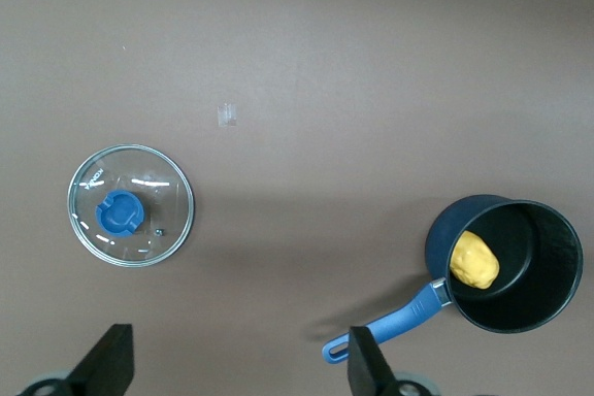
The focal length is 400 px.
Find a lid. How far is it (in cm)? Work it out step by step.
Pixel: (130, 206)
Opposite edges: (68, 205), (193, 205)
Size in the image = 193 - 68 = 125 px
True size ~ 17.2 cm
Depth = focal length * true size / size in the image = 400 * 17.2 / 125 = 55.0 cm
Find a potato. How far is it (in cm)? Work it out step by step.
Pixel: (473, 261)
Opposite edges: (464, 284), (485, 242)
Size in the image = sqrt((485 - 464)**2 + (284 - 242)**2) = 47 px
True size ~ 6.1 cm
Depth = focal length * true size / size in the image = 400 * 6.1 / 47 = 51.9 cm
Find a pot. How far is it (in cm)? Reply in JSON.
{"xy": [526, 278], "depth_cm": 55.6}
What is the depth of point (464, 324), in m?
0.581
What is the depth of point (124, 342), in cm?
14.3
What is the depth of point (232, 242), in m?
0.561
